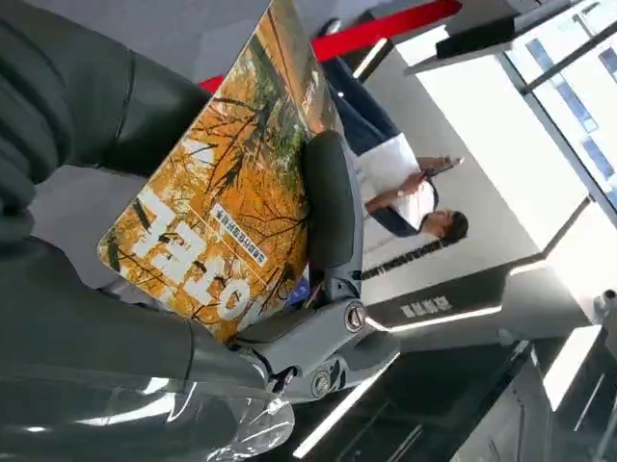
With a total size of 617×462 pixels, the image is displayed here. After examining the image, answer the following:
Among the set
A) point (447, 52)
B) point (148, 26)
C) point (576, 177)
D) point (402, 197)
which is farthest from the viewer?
point (576, 177)

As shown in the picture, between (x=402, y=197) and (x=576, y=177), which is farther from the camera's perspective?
(x=576, y=177)

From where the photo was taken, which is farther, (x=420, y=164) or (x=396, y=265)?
(x=396, y=265)

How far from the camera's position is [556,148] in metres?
3.193

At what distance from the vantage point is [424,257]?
3452 mm

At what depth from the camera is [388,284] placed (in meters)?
3.982

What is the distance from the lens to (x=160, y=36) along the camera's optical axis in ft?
6.297

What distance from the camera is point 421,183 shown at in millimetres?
2428

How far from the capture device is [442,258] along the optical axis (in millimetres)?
3313

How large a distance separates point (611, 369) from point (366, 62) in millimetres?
2427

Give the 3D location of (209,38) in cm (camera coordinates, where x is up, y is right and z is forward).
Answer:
(98.1, -50.1, 214.4)

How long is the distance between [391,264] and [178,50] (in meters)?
2.518

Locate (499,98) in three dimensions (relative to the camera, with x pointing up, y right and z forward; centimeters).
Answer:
(99.2, 143.4, 306.4)

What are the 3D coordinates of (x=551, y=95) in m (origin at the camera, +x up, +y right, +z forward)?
(1.086, 1.952, 3.256)

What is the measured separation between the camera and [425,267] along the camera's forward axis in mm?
3493

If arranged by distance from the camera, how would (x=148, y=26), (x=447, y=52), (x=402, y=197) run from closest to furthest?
(x=447, y=52), (x=148, y=26), (x=402, y=197)

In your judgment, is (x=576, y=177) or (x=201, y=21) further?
(x=576, y=177)

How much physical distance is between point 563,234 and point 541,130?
0.895 m

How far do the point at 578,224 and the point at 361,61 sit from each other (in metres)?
1.970

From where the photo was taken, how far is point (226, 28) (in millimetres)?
2140

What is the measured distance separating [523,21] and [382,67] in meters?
2.040

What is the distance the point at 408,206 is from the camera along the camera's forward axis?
2405 millimetres

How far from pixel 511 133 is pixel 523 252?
0.884m
